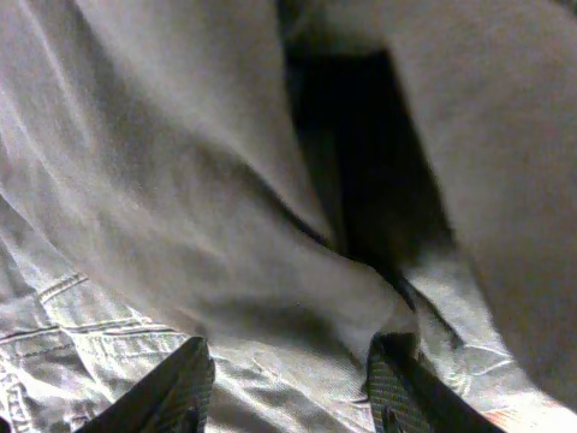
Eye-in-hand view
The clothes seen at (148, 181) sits 9.9 centimeters from the camera.
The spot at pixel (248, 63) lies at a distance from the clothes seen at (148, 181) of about 4.0 centimeters.
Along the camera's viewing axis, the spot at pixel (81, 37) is 9.4 centimeters out.
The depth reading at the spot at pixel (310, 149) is 9.5 centimeters.
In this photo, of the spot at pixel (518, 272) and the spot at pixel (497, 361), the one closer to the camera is the spot at pixel (518, 272).
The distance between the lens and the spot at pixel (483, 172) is 8.2 centimeters.
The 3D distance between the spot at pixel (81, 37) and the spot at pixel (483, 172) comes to 9.9 centimeters.
